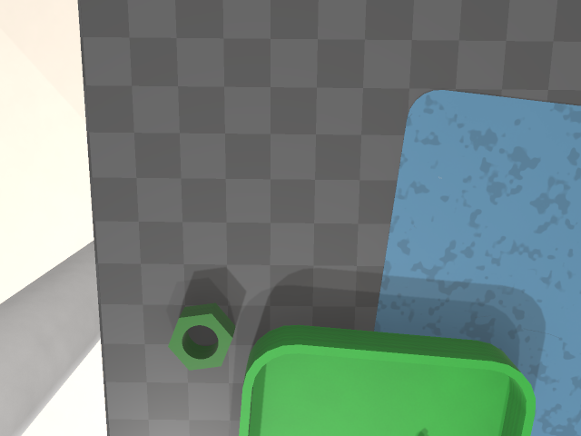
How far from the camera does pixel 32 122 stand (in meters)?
1.151

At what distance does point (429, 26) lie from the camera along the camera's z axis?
22.7 centimetres

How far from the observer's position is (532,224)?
24.4 centimetres

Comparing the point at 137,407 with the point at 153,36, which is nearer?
the point at 153,36

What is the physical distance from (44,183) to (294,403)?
1.078 m

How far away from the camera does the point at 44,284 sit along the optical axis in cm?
50.8

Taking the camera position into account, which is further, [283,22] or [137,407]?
[137,407]

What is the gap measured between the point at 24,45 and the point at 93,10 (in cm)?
104.4

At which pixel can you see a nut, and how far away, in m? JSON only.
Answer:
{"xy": [195, 351], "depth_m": 0.250}

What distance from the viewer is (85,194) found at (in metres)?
1.183

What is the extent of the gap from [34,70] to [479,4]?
1116mm

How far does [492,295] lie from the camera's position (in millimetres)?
251

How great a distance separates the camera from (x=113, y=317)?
25.4 centimetres

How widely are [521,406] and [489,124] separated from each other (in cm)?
12.8

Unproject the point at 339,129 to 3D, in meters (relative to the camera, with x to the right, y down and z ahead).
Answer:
(0.022, -0.039, 0.236)

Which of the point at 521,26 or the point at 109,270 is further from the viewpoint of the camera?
the point at 109,270

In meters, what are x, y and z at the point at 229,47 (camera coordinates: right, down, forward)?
(-0.026, -0.072, 0.229)

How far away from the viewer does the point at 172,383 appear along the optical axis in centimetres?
26.1
